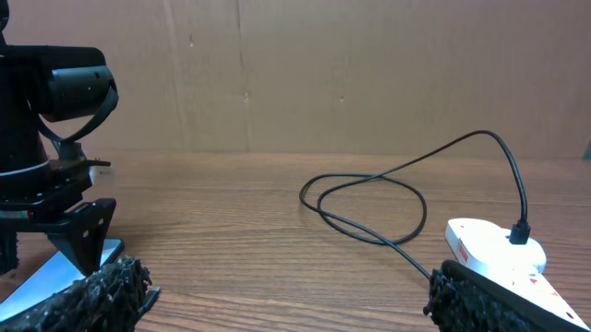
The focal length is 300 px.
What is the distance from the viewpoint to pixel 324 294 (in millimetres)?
310

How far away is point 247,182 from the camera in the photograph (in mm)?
531

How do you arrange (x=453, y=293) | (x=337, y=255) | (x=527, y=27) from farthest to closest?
(x=527, y=27) → (x=337, y=255) → (x=453, y=293)

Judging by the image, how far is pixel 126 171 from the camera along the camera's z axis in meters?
0.59

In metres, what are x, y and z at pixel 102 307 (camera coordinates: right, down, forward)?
(-0.047, 0.036, 0.074)

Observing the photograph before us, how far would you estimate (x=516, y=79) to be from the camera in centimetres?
53.6

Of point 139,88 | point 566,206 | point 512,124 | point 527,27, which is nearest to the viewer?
point 566,206

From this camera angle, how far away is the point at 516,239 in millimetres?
316

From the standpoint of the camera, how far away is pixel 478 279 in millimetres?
77

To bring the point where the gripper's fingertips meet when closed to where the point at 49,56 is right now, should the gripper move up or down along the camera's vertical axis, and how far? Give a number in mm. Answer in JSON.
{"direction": "up", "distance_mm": 130}

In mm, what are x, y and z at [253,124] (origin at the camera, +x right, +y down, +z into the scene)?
(-82, -85, 629)

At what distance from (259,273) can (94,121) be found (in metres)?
0.24

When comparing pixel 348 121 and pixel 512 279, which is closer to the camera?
pixel 512 279

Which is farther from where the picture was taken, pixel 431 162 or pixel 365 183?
pixel 431 162

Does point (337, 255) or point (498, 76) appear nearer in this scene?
point (337, 255)

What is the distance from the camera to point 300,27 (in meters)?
0.54

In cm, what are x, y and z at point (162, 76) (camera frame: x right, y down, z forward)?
(-26.4, -18.0, 60.6)

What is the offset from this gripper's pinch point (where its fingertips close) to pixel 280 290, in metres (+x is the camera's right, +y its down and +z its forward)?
(-0.013, 0.098, 0.220)

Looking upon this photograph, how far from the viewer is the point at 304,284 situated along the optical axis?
0.32 meters

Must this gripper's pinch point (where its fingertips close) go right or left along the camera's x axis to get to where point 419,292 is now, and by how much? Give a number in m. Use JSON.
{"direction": "right", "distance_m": 0.131}

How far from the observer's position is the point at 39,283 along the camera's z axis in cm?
32.0

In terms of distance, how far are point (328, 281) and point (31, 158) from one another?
12.21 inches

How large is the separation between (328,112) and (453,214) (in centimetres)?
29.4

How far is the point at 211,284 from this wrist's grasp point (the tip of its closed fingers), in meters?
0.27

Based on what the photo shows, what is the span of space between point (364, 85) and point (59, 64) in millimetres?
465

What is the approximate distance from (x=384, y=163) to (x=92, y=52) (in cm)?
48.7

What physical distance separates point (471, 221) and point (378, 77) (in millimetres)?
311
